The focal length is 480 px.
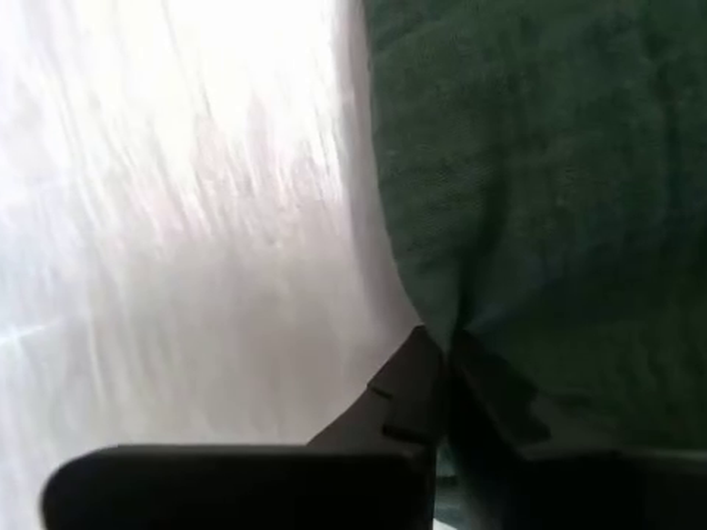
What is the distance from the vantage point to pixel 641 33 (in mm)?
110

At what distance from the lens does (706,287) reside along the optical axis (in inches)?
4.72

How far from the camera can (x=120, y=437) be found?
10.6 cm

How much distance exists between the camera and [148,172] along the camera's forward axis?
0.344 ft

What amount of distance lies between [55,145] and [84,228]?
18 mm

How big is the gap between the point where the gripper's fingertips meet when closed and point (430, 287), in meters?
0.014

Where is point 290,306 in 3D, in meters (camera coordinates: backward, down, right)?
(-0.107, 0.009, -0.014)

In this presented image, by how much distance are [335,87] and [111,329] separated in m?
0.071

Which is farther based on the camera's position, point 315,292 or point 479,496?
point 315,292

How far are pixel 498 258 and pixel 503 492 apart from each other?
0.203 ft

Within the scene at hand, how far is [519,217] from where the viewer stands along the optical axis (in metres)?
0.113

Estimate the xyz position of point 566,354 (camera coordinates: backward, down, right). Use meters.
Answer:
(-0.118, 0.023, 0.055)

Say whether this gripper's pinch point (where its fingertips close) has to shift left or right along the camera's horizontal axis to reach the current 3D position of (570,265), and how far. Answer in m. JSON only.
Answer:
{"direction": "right", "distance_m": 0.035}

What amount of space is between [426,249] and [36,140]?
0.282 feet

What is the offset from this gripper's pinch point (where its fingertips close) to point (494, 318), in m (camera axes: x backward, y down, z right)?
(-0.006, -0.006, 0.015)

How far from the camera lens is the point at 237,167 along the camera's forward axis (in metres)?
0.106

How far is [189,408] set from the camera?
106 millimetres

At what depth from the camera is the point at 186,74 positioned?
0.344 ft

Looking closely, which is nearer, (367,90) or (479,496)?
(479,496)

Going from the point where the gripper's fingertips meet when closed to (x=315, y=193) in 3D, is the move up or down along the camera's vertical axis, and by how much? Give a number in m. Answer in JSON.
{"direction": "up", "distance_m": 0.035}

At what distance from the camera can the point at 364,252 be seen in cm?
11.0

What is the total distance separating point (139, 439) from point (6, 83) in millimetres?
79

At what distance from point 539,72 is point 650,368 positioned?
0.081 meters

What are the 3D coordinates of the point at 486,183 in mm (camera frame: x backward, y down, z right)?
(-112, -19, 32)
